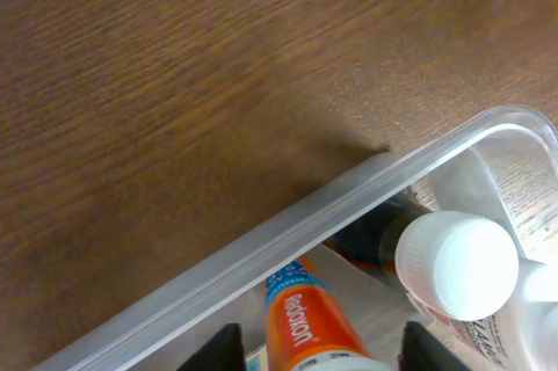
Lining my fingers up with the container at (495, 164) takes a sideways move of 69mm right.
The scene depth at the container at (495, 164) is 152mm.
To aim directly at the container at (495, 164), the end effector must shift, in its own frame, up.
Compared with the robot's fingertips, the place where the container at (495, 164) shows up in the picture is higher.
